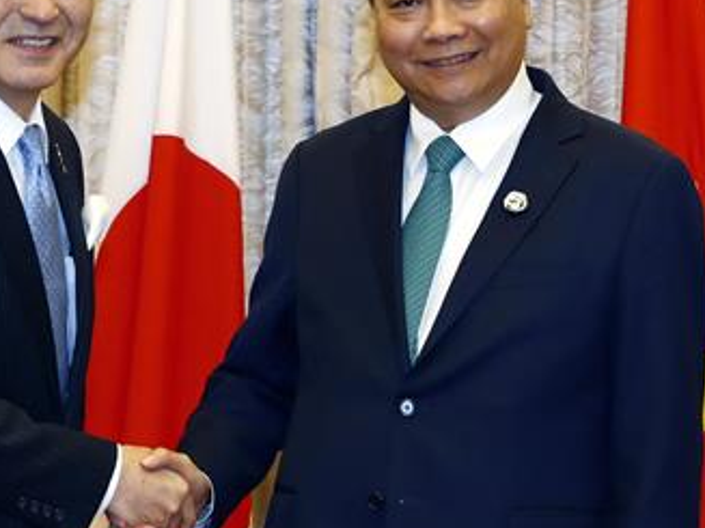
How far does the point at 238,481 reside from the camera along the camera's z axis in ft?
10.1

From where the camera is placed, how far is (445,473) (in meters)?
2.63

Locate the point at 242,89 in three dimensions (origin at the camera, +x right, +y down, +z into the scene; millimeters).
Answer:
(-268, -426, 4575)

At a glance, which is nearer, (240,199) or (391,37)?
(391,37)

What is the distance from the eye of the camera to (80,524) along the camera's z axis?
260cm

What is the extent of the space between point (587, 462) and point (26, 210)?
87 centimetres

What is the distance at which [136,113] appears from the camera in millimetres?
4199

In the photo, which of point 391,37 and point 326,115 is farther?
point 326,115

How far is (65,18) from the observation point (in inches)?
107

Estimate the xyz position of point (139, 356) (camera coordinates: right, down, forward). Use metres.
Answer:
(-0.47, 0.20, 4.09)

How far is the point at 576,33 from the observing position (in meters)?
4.65

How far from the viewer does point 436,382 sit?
8.70 ft

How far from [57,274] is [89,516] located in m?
0.35

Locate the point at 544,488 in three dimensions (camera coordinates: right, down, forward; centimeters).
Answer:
(27, 31, 262)

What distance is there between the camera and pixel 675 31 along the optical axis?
4.28 m

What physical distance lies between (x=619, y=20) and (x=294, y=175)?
1.87m

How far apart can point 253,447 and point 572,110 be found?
2.50 ft

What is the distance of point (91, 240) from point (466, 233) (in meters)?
0.59

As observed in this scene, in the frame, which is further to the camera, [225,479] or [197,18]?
[197,18]

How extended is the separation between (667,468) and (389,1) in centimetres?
83

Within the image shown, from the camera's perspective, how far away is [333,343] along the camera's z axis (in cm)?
277
